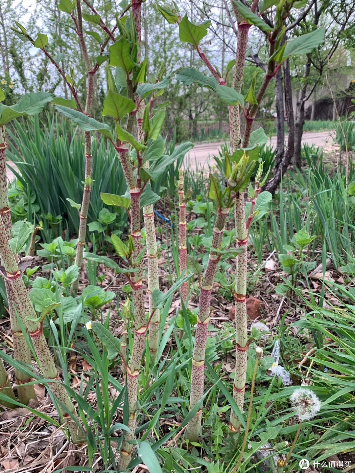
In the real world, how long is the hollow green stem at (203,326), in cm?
around 33.2 cm
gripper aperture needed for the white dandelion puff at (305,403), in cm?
around 4.9 cm
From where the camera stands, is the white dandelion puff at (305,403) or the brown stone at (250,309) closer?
the white dandelion puff
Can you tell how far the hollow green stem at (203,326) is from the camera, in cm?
around 56.8 cm
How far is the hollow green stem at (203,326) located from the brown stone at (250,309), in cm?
around 40.9 cm
